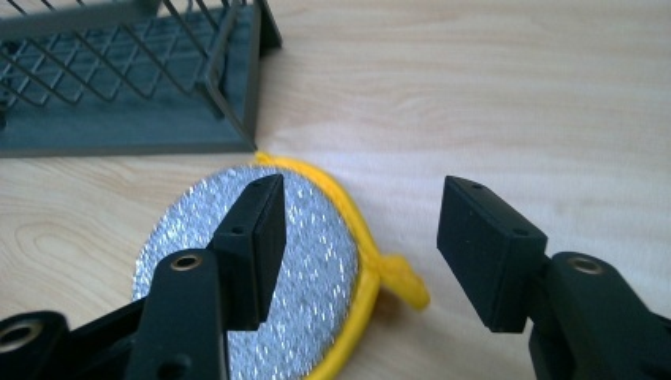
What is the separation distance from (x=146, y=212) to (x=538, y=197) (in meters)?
0.220

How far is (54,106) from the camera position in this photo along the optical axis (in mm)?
247

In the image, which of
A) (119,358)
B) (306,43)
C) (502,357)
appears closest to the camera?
(119,358)

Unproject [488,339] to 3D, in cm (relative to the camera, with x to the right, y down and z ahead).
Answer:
(6.4, 6.3, 14.3)

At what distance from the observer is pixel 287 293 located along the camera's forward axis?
0.463 ft

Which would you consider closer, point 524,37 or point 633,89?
point 633,89

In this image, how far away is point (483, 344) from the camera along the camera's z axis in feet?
0.467

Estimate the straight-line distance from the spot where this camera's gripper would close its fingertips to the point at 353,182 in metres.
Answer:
0.077

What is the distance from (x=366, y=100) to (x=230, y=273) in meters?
0.161

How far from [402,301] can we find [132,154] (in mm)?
202

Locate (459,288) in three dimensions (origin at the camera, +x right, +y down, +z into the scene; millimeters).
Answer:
(56, 44, 154)

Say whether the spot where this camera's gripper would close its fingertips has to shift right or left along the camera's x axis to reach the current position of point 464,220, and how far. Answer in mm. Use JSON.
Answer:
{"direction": "right", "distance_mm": 25}

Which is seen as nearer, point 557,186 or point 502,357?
point 502,357

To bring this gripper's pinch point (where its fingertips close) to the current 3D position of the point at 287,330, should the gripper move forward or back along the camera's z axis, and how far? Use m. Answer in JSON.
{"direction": "forward", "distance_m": 0.023}

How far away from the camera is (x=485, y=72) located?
200 millimetres

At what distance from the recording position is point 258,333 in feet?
0.448

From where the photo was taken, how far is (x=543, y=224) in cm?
15.7

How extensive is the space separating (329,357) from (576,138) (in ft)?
0.513

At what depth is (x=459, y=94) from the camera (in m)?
0.198

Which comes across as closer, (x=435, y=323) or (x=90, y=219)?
(x=435, y=323)

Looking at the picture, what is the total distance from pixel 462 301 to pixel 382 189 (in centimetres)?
6.7

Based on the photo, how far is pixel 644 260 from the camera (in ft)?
0.464

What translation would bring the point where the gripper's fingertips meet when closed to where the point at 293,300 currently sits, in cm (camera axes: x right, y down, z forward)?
(-2.6, 3.8, 2.7)

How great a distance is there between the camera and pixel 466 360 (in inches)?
5.57

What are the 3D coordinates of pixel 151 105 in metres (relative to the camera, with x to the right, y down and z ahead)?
(-0.121, -0.055, 0.225)

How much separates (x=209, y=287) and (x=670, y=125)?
0.213 meters

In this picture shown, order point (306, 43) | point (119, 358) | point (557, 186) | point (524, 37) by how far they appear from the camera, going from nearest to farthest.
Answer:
point (119, 358)
point (557, 186)
point (524, 37)
point (306, 43)
